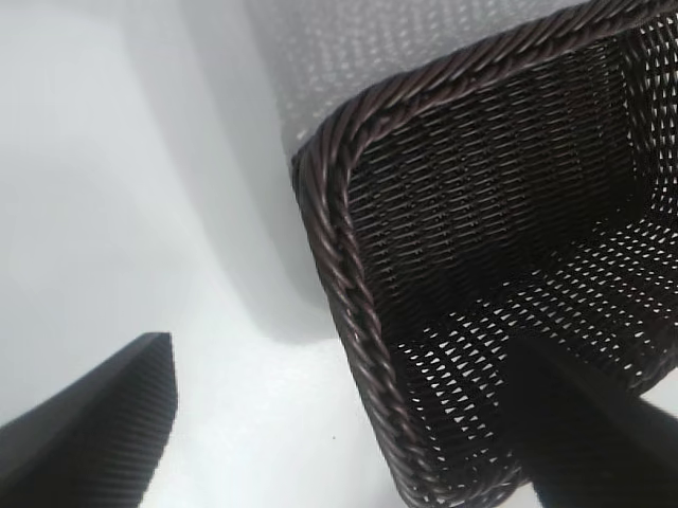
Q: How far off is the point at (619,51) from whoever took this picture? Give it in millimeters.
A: Its depth is about 344mm.
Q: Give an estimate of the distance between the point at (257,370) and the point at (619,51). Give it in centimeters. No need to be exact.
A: About 29cm.
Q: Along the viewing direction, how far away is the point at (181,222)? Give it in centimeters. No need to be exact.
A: Its depth is about 27cm.
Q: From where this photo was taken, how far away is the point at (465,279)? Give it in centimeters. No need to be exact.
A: The depth is 34cm.
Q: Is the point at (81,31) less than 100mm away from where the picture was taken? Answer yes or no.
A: No
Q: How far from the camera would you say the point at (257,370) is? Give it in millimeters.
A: Somewhere near 296mm.
